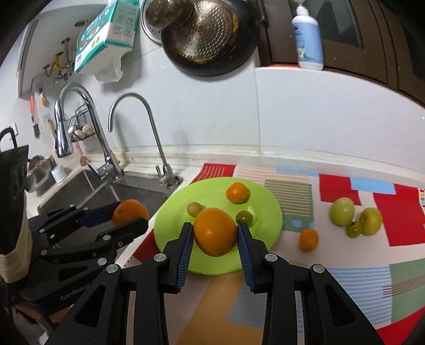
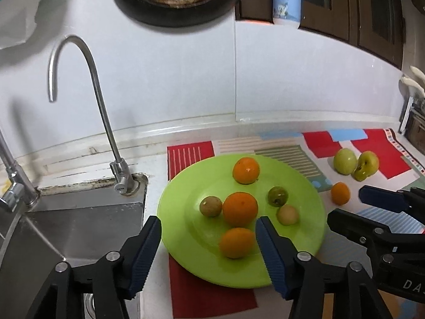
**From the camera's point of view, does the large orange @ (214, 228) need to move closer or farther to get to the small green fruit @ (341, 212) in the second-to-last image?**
farther

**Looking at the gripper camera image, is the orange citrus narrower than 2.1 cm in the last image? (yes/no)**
no

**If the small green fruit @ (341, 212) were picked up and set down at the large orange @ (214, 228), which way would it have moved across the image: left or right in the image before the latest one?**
left

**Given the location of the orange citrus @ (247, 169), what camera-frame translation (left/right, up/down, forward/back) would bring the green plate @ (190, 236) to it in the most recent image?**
right: 7.5 cm, up: 7.8 cm and forward: 5.6 cm

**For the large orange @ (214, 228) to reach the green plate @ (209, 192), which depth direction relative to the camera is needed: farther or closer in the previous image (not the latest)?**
farther

